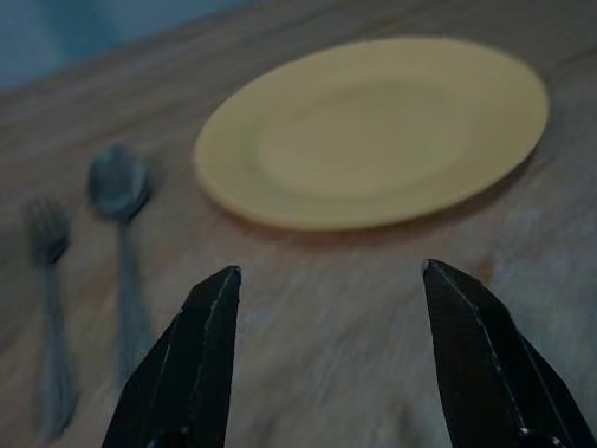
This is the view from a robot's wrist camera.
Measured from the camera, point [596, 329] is 16.7 cm away.
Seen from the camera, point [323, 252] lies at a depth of 22.0 cm.
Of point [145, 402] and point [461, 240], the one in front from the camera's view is point [145, 402].
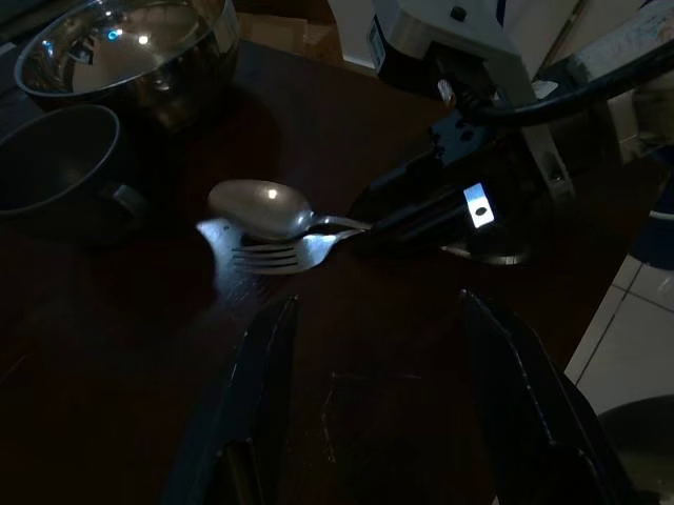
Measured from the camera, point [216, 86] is 32.8 cm away.
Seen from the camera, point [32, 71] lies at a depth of 32.3 cm.
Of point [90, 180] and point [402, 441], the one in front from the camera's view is point [402, 441].
